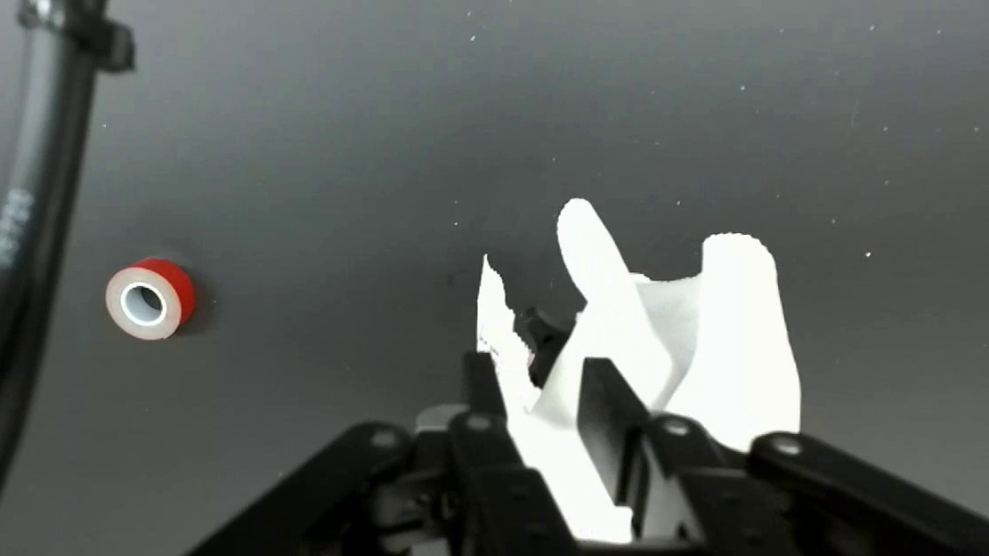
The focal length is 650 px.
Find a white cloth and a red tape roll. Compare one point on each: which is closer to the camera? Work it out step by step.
White cloth: at (725, 370), depth ≈ 19.4 cm
Red tape roll: at (152, 301), depth ≈ 45.3 cm
Comparison: 19.4 < 45.3
Closer to the camera: white cloth
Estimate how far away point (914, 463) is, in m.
0.465
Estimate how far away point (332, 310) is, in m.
0.457
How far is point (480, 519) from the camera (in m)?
0.093
